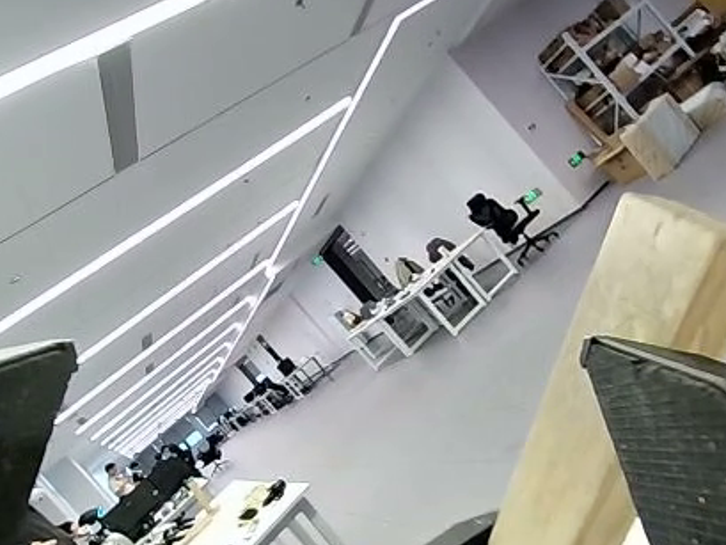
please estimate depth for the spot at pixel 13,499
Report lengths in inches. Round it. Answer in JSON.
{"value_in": 3}
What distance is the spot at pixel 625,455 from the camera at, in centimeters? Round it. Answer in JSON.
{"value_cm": 9}
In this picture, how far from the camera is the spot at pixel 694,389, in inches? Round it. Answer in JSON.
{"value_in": 3}
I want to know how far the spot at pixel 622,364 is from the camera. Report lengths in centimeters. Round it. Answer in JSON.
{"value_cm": 9}
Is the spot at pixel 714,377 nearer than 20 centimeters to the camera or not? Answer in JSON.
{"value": true}
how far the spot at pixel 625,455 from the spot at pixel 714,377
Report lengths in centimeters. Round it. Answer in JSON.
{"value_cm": 3}
